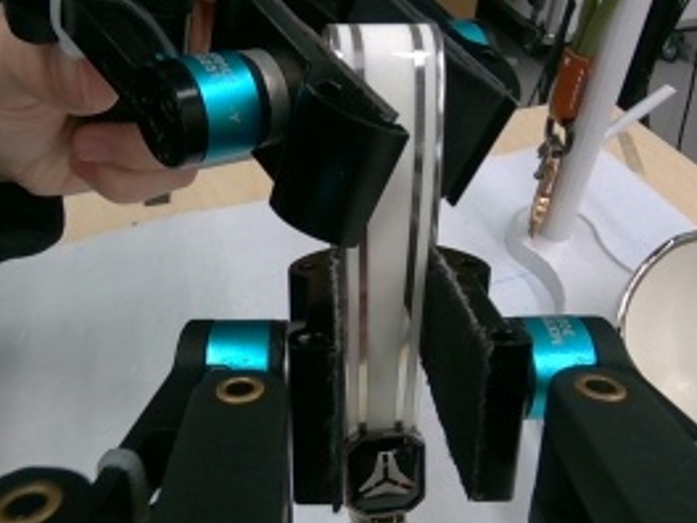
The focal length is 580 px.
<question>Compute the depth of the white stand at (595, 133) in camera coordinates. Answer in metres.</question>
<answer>I'd estimate 0.325 m.</answer>
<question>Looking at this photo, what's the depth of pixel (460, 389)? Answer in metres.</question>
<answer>It's 0.085 m away.</answer>
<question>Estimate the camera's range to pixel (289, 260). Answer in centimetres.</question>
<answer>Roughly 38.6 cm from the viewpoint.</answer>
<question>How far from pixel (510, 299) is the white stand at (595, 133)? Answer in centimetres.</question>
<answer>Around 10.8 cm.</answer>
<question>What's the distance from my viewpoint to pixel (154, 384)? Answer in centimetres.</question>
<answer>About 31.4 cm from the camera.</answer>
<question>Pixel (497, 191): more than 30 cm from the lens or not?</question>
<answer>yes</answer>
